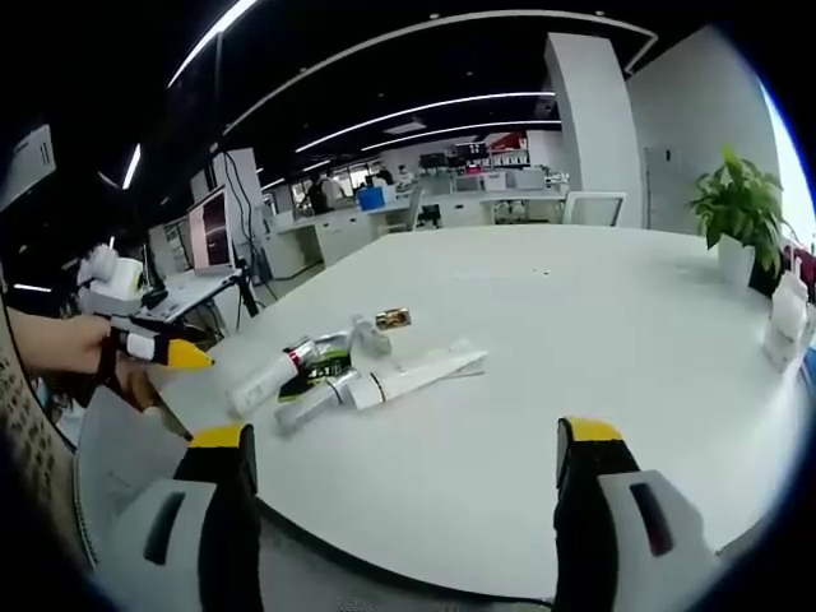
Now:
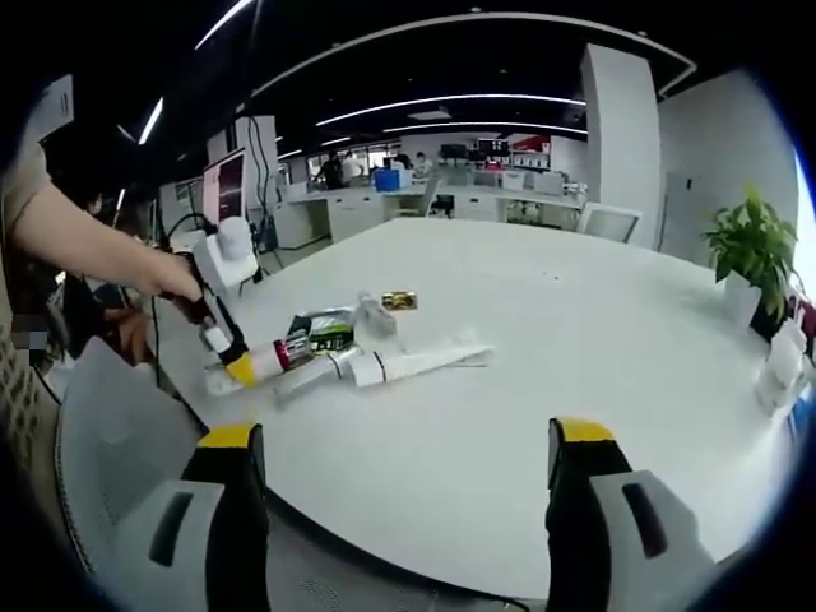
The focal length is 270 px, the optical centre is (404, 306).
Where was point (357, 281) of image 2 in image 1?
[350, 304]
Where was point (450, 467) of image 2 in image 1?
[456, 477]
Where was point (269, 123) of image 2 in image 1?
[248, 155]
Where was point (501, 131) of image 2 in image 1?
[477, 134]
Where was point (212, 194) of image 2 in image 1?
[199, 234]
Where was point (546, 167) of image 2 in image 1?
[526, 163]
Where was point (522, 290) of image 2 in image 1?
[513, 290]
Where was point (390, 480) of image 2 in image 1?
[398, 495]
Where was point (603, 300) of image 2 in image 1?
[596, 287]
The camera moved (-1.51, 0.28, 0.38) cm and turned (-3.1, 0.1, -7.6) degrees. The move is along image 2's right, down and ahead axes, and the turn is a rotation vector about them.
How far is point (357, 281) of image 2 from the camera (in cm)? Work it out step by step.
Same point in image 1: (350, 304)
Lens distortion: small
Corrected for the turn = (350, 304) rotated by (3.1, -0.1, 7.6) degrees = (351, 282)
Shift in x = 351 - 357 = -6 px, too small to triangulate
Estimated depth ≈ 60.7 cm
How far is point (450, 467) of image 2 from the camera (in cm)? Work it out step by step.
Same point in image 1: (456, 477)
Lens distortion: too large to triangulate
Estimated depth ≈ 21.1 cm
